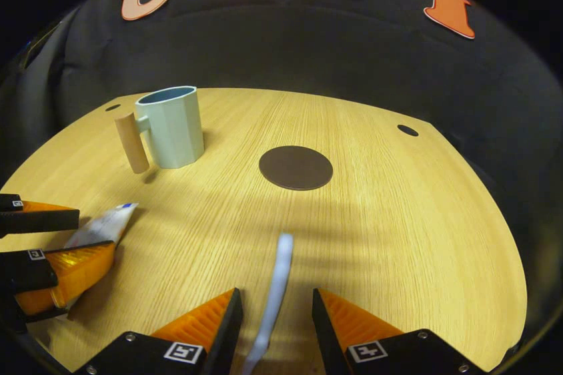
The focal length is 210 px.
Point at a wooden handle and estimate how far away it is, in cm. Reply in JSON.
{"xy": [125, 122], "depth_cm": 15.3}
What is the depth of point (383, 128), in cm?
38.5
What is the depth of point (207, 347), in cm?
7.3
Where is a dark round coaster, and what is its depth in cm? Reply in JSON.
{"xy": [294, 165], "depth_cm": 26.2}
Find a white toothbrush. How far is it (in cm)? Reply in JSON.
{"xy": [282, 267], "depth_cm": 15.8}
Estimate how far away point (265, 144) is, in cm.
29.5
